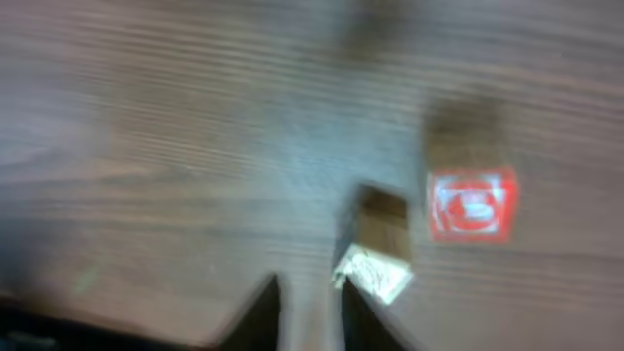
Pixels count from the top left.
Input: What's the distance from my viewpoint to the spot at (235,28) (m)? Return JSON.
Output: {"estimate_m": 0.129}
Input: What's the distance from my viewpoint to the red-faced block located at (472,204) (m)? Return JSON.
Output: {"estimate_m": 0.121}
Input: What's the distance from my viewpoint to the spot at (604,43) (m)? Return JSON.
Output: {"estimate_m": 0.110}
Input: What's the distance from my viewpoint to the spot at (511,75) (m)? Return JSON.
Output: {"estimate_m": 0.121}
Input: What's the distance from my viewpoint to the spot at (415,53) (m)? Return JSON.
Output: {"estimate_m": 0.123}
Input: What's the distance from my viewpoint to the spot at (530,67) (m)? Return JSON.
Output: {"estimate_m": 0.118}
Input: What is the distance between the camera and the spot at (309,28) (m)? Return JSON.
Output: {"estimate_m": 0.124}
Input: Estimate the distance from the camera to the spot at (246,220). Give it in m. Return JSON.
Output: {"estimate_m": 0.191}
